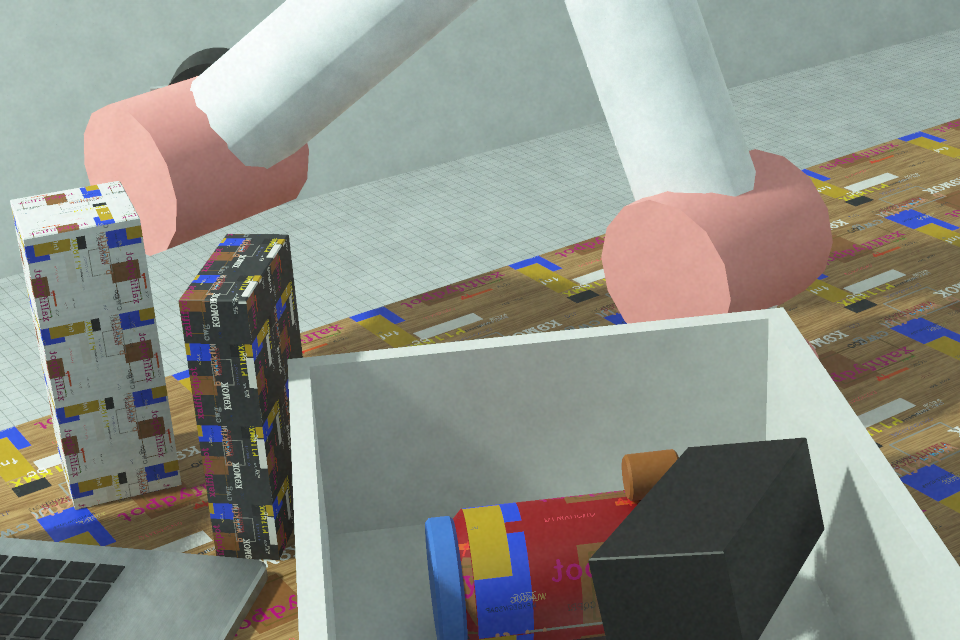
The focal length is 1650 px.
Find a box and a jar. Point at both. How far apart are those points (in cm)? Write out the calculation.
Box: pixel (244, 389), depth ≈ 95.0 cm
Jar: pixel (520, 567), depth ≈ 86.5 cm
Difference in the image plane ≈ 18.0 cm
Depth difference = 95.0 - 86.5 = 8.5 cm
Straight-line distance = sqrt(difference in the image plane^2 + depth difference^2) = sqrt(18.0^2 + 8.5^2) = 19.9 cm
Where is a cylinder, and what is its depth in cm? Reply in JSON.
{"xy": [645, 471], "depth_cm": 87.7}
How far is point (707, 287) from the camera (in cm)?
104.4
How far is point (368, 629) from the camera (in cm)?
92.9
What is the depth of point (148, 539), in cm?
103.0
